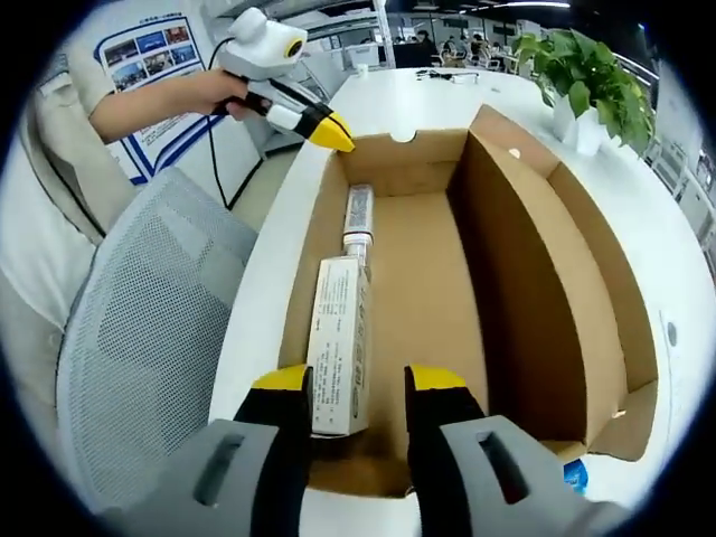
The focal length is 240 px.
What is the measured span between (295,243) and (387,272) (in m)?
0.12

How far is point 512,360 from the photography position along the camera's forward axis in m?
0.14

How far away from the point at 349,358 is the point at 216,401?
17.1cm

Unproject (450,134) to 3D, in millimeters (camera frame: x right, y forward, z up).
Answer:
(99, 214, 141)

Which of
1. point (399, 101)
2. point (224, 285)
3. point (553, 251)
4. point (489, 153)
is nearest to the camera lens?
point (553, 251)

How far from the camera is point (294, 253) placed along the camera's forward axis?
10.60 inches

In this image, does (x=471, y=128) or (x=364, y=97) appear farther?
(x=364, y=97)

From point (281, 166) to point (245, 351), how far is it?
229.8 centimetres

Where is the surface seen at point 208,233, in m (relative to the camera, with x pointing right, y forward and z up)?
(-0.190, 0.254, 0.040)

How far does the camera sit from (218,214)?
0.865 feet

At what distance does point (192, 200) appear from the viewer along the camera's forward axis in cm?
23.2

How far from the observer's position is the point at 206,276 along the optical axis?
0.818 feet

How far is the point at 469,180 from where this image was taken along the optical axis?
0.746 feet

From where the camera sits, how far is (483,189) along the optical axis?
0.20 meters

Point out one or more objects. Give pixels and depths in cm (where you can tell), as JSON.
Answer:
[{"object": "white printed carton", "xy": [339, 347], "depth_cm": 12.5}, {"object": "grey mesh chair", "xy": [145, 336]}]

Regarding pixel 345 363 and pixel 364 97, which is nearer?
pixel 345 363

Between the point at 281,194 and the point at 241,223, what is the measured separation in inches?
3.56

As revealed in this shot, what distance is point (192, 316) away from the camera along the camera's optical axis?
0.23 m
